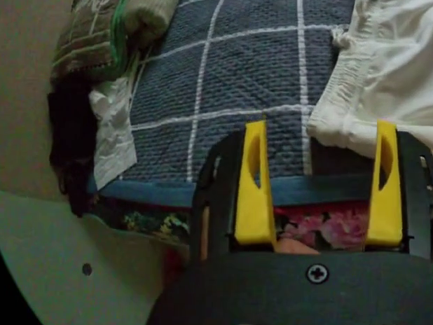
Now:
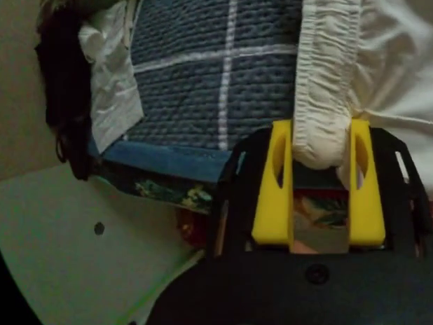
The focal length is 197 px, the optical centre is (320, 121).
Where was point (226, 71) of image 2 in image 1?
[194, 129]
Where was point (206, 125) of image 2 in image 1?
[179, 166]
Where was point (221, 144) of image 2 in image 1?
[188, 178]
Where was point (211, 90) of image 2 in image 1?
[183, 141]
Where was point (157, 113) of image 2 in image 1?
[147, 159]
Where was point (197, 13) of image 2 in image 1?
[177, 91]
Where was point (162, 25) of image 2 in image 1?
[153, 98]
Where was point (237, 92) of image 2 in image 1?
[199, 141]
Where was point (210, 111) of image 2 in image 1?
[182, 156]
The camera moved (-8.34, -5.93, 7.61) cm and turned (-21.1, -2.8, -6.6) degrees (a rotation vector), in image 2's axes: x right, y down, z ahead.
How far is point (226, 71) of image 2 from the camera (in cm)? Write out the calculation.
Same point in image 1: (194, 129)
Lens distortion: too large to triangulate
Estimated depth ≈ 19.5 cm
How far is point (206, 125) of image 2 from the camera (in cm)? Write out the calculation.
Same point in image 1: (179, 166)
Lens distortion: too large to triangulate
Estimated depth ≈ 19.8 cm
